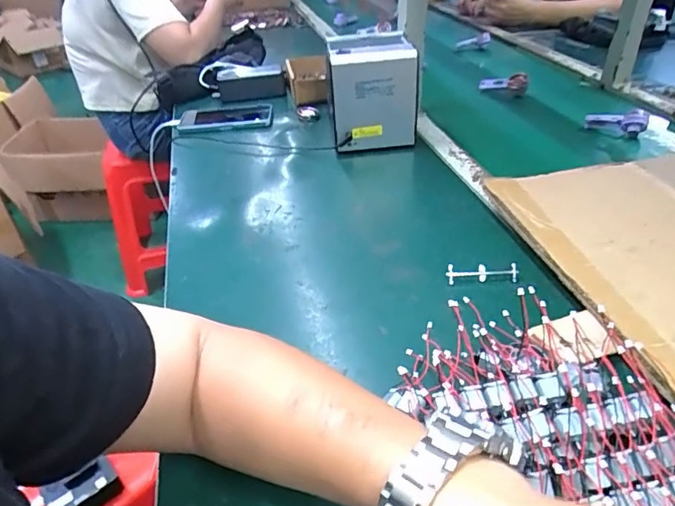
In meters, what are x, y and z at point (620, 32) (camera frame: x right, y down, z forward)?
(0.561, -0.436, 0.977)

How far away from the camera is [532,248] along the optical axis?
0.518 m

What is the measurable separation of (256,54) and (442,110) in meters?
0.450

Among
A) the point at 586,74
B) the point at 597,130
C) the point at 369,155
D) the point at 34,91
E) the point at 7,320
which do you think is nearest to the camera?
the point at 7,320

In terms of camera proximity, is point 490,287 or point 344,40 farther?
point 344,40

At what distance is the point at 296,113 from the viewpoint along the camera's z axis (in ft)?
3.017

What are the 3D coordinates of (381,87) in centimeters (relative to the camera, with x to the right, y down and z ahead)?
(6.2, -23.2, 69.1)

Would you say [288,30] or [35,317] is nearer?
[35,317]

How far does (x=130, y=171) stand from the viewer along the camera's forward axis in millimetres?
1468

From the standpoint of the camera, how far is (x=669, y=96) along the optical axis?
98.3cm

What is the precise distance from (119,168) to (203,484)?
4.239ft

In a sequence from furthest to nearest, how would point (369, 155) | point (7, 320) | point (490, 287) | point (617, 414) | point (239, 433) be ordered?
point (369, 155)
point (490, 287)
point (617, 414)
point (239, 433)
point (7, 320)

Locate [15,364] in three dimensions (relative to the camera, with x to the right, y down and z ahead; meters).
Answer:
(-0.144, 0.050, 0.222)

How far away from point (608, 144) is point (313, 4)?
139.9cm

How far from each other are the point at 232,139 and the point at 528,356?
60.0 centimetres

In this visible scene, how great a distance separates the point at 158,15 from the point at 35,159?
3.462 feet

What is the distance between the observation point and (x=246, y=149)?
80.4 centimetres

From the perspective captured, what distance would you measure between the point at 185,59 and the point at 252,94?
28.5cm

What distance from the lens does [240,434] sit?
29.9 cm

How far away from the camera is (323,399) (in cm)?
27.3

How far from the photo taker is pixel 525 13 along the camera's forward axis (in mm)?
1482

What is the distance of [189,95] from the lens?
103.2 cm

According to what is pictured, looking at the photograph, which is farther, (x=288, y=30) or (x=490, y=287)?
(x=288, y=30)
